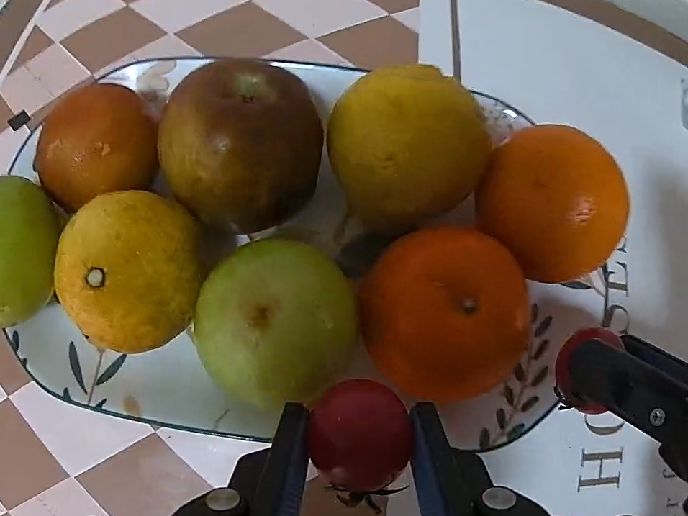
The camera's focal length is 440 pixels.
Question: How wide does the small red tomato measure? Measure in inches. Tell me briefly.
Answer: Maybe 1.2 inches.

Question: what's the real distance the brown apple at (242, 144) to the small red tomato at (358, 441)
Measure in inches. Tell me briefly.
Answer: 3.9 inches or so.

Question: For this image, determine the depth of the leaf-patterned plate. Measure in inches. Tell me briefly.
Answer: Roughly 5.9 inches from the viewpoint.

